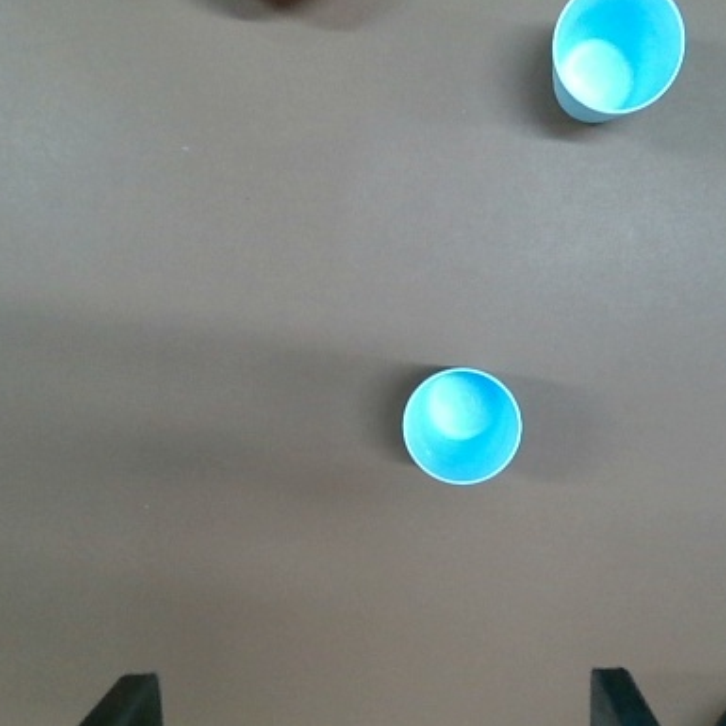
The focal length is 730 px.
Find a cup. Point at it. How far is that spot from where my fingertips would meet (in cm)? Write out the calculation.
Where the fingertips would meet: pixel (379, 679), depth ~ 16.4 cm
Cup: pixel (621, 33), depth ~ 47.4 cm
Forward = object depth - fingertip depth = 47.4 - 16.4 = 31.0 cm
Right of the fingertips ~ 13.8 cm
Down from the fingertips ~ -30.9 cm
Straight-line distance = sqrt(forward**2 + right**2 + down**2) = sqrt(31.0**2 + 13.8**2 + (-30.9)**2) = 45.9 cm
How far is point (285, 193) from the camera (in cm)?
52.6
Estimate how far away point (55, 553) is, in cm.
59.2
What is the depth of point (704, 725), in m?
0.590
